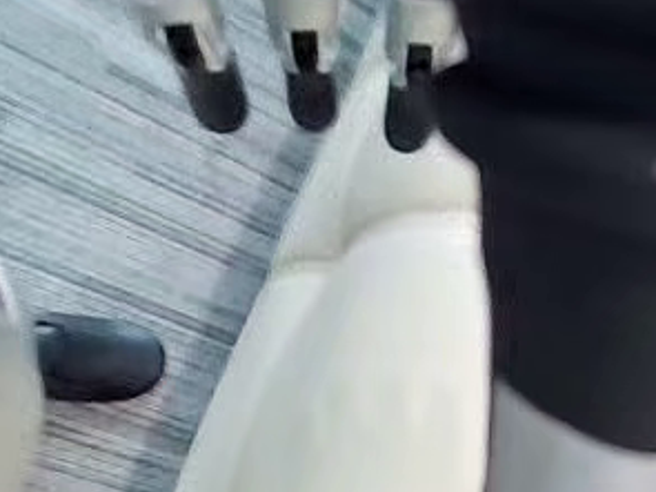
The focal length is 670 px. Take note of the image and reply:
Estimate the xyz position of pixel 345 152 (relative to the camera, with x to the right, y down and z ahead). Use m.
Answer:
(0.015, -0.073, 0.528)

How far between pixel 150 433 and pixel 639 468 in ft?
1.77

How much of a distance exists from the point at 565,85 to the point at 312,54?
12.8 centimetres

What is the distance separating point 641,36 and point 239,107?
0.15 meters

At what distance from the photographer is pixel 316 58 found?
0.17m

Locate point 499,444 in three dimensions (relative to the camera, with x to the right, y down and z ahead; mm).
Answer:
(18, 21, 68)

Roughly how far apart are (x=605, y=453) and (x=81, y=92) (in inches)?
23.62

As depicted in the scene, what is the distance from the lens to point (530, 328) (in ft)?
0.20

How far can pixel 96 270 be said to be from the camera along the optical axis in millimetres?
564

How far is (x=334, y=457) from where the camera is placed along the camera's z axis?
32.2 centimetres

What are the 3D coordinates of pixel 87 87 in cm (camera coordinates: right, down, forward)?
(-20.2, -13.4, 59.5)

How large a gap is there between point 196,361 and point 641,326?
548 millimetres

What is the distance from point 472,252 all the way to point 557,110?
0.28m

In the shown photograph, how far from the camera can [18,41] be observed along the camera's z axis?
585 millimetres

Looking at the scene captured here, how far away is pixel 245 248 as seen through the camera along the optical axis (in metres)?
0.61

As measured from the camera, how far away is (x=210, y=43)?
150 millimetres

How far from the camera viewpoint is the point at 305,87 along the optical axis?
18.5 centimetres

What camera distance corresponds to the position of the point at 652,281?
0.05 metres
